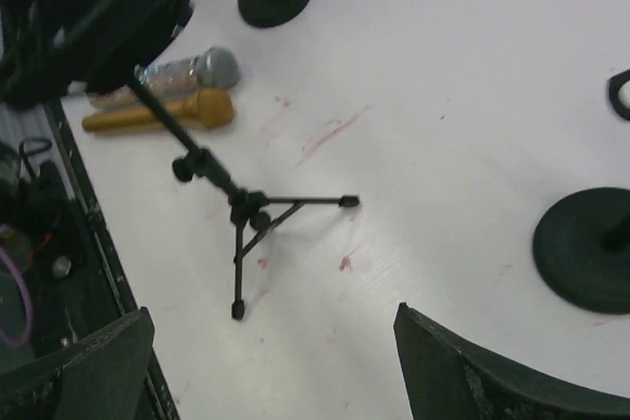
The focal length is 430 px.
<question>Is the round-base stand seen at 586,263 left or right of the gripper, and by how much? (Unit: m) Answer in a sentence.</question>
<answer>The sideways correction needed to align the end effector with the round-base stand seen at 586,263 is 0.260 m right.</answer>
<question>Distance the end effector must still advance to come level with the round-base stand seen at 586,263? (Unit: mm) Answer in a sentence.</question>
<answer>Projected onto the approach axis, the distance from the fingertips to the round-base stand seen at 586,263 comes to 150 mm.</answer>
